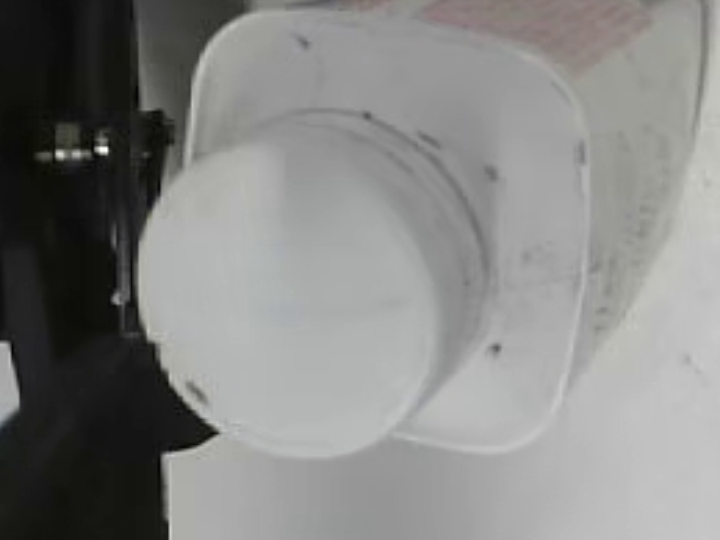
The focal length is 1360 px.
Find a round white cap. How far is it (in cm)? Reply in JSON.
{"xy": [311, 264], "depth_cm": 14.0}
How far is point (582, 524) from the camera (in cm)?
29.7
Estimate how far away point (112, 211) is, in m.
0.225
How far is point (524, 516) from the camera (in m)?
0.301
